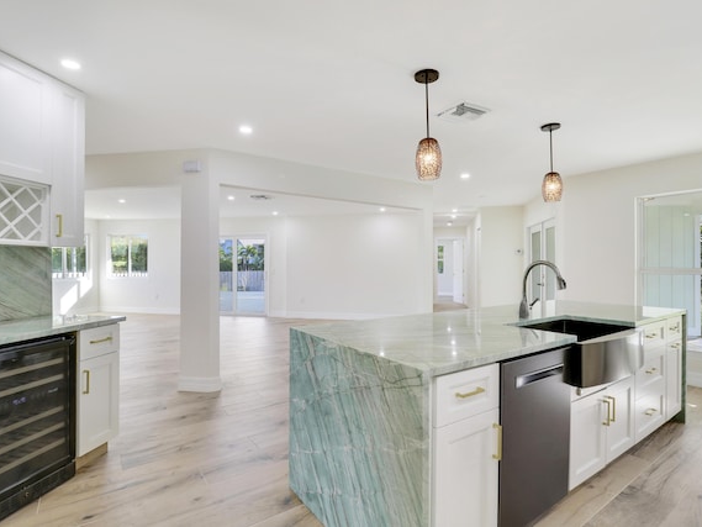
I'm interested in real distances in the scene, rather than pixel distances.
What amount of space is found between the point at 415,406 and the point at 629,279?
4.66 meters

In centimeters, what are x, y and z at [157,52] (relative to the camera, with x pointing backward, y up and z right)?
(-214, 120, -110)

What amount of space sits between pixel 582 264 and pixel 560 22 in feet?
13.4

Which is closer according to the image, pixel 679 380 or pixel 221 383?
pixel 679 380

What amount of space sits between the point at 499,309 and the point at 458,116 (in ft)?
5.09

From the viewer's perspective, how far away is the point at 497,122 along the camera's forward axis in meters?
3.25

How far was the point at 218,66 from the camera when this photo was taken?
229 cm

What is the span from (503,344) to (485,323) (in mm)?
610

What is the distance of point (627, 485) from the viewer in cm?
222

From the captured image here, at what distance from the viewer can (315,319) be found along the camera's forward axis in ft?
28.9

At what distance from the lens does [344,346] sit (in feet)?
5.44

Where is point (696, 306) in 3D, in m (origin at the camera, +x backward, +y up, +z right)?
(-4.28, -0.48, 3.83)

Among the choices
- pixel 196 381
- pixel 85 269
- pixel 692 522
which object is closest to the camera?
pixel 692 522

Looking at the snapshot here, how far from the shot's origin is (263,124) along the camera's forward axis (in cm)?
322

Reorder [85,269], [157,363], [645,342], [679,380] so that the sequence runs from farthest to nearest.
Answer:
[85,269], [157,363], [679,380], [645,342]

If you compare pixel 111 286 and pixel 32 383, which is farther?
pixel 111 286

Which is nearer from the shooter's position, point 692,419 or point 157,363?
point 692,419

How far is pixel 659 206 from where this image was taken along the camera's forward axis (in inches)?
180

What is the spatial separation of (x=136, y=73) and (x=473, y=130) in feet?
8.78

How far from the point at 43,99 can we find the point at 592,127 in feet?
13.7

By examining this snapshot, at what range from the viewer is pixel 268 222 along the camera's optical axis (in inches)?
362

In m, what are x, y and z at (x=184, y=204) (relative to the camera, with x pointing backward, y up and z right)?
(-3.80, 0.60, -1.69)

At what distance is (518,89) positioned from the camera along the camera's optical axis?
263 cm
